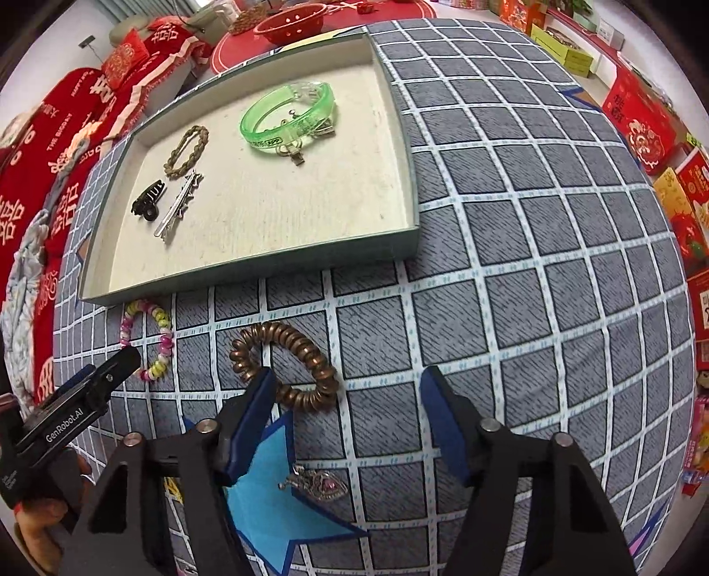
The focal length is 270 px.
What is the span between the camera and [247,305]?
153 mm

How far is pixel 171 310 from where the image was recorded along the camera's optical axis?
0.17 meters

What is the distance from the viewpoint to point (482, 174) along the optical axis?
0.449 ft

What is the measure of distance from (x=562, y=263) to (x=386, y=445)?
137 mm

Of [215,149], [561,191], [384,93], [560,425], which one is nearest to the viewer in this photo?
[560,425]

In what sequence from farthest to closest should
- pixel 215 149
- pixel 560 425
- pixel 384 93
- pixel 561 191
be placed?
pixel 215 149
pixel 384 93
pixel 561 191
pixel 560 425

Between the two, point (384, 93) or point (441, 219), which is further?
point (384, 93)

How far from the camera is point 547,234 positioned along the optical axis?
12.1cm

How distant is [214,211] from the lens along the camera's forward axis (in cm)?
17.1

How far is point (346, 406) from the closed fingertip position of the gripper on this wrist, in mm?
15

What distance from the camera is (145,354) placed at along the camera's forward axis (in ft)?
0.55

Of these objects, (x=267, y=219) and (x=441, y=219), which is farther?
(x=267, y=219)

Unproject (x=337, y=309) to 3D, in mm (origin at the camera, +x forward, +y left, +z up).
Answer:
(140, 5, -3)

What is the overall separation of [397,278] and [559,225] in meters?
0.11

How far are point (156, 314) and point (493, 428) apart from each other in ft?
0.68

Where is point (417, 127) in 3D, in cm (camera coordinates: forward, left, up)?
(15.3, -4.7, 11.8)

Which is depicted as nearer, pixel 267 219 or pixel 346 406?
pixel 346 406

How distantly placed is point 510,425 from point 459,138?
174 mm

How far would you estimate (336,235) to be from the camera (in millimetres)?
147

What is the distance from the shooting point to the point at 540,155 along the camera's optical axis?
5.10 inches

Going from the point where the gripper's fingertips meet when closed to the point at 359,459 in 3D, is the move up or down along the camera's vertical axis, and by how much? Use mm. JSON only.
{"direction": "down", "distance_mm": 44}

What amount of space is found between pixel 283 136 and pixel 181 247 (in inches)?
4.26

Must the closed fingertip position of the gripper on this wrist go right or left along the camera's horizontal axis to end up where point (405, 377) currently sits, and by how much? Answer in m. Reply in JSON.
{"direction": "right", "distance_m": 0.027}

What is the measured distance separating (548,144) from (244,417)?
236 mm

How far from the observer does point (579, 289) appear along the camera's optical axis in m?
0.11

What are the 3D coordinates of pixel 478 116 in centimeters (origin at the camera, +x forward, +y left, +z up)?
(14.4, -9.4, 13.3)

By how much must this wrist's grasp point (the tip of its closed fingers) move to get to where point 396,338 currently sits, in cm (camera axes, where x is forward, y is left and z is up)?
(0.2, -2.3, 1.9)
